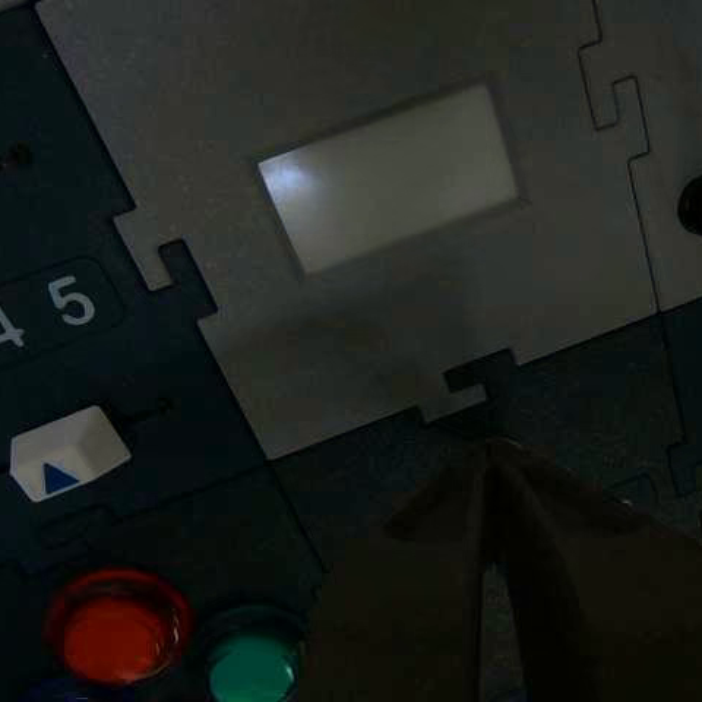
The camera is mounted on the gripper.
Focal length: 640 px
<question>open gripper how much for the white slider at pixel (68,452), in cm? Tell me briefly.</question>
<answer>The width across the white slider at pixel (68,452) works out to 1.4cm.</answer>
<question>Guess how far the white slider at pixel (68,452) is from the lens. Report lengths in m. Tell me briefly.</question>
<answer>The depth of the white slider at pixel (68,452) is 0.120m.</answer>
